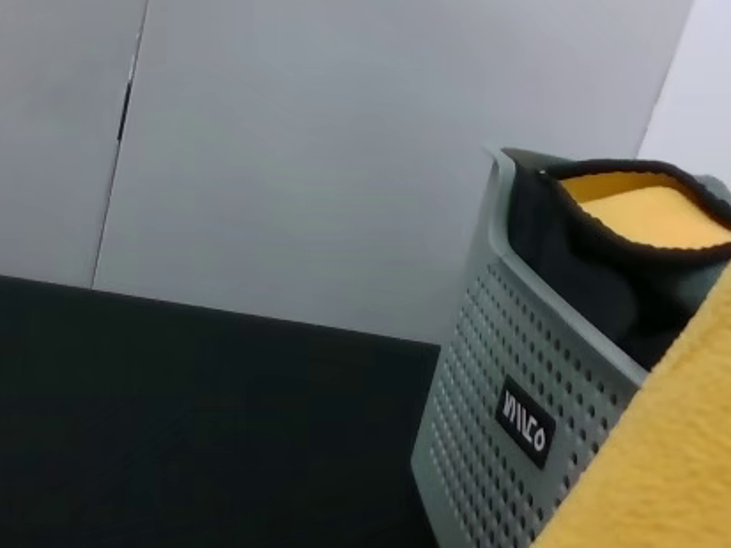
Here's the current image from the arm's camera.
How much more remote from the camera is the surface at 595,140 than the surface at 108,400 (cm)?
23.1 centimeters
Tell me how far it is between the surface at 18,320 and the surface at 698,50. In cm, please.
51.6 centimeters
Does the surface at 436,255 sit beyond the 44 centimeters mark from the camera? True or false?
true
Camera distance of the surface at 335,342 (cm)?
78.2 centimeters
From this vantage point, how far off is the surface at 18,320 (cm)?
66.0 centimeters
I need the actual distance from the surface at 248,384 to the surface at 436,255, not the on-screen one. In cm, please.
21.9 centimeters
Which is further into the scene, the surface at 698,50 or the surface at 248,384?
the surface at 698,50
